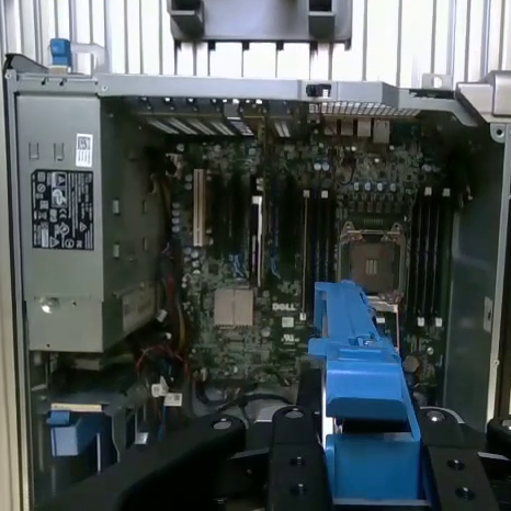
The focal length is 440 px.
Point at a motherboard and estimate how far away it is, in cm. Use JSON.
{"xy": [274, 214], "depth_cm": 50.0}
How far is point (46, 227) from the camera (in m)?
0.354
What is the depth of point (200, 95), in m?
0.339
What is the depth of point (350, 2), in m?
0.493
